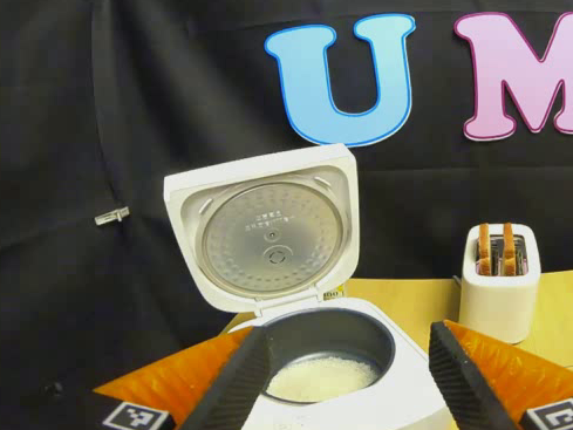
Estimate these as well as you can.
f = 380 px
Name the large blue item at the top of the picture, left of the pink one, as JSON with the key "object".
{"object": "letter U"}
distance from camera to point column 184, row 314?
Its depth is about 1136 mm.
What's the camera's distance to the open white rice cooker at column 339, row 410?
That's 340 mm.
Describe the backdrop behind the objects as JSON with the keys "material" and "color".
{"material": "fabric", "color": "black"}
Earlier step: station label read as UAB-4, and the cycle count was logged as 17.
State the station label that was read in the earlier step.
The station label was read as UAB-4.
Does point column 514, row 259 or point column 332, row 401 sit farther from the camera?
Point column 514, row 259 sits farther back.
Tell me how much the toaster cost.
The photo doesn't show what the toaster cost, so I can't tell.
